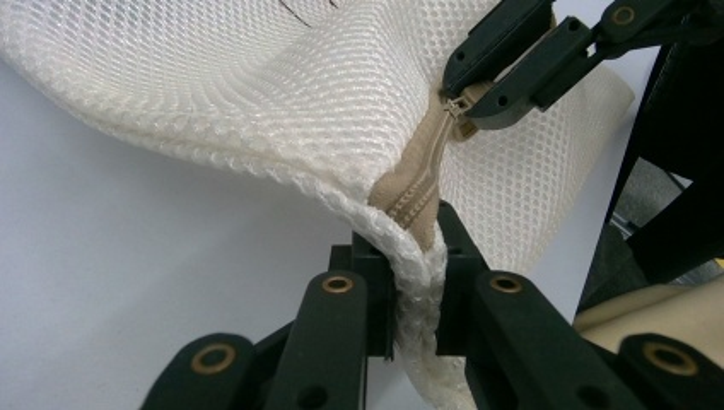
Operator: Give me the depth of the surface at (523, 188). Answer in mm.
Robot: roughly 152 millimeters
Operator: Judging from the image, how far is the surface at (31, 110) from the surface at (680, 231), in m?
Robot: roughly 0.434 meters
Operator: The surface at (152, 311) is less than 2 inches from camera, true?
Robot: no
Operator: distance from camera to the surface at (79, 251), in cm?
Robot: roughly 11.1 centimeters
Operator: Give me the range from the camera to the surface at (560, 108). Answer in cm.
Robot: roughly 16.7 centimeters
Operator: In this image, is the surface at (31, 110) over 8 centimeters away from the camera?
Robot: yes
